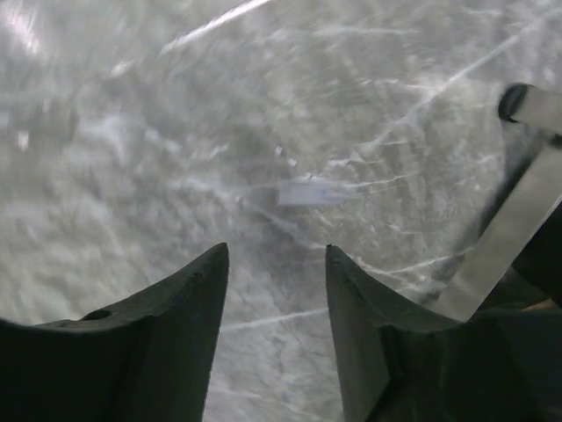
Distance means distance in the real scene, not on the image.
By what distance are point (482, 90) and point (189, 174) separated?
0.179 m

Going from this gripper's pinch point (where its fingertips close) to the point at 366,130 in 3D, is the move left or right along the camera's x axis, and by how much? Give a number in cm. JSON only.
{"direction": "right", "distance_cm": 5.1}

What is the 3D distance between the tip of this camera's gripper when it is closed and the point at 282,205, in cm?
6.1

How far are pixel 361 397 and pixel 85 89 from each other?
6.44 inches

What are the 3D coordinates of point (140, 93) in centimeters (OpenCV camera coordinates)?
(-6.9, -5.4, 16.1)

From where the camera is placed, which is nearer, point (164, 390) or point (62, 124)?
point (164, 390)

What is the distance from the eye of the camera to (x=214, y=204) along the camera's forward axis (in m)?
0.196

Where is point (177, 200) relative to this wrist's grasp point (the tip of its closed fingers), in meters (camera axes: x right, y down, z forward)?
(-0.055, -0.023, 0.040)

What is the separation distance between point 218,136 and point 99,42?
0.213 feet

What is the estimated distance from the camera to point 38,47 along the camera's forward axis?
143 mm

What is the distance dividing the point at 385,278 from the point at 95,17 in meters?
0.232

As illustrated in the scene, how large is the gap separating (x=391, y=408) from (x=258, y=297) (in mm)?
175

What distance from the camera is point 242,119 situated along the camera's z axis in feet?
0.584

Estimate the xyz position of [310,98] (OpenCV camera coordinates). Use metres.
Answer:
(0.012, -0.058, 0.182)

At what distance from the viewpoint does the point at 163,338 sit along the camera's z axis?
0.075 meters

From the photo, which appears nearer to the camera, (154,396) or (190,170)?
(154,396)

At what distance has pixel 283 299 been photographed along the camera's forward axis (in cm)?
24.1

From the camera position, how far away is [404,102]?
0.196m

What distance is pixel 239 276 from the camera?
0.223 meters

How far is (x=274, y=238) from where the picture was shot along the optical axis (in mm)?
216

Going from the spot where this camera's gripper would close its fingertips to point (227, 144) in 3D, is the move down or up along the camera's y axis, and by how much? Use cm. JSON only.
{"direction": "up", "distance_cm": 5.2}

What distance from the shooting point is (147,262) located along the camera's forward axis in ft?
0.661

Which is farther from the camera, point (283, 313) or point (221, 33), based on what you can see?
point (283, 313)

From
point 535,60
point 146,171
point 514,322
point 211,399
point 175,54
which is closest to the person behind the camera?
point 514,322

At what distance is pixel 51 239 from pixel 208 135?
0.100 metres

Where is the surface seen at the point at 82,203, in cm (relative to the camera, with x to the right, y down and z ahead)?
(-10.6, -0.3, 17.7)

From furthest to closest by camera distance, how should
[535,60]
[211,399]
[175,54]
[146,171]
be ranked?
[211,399] → [535,60] → [146,171] → [175,54]
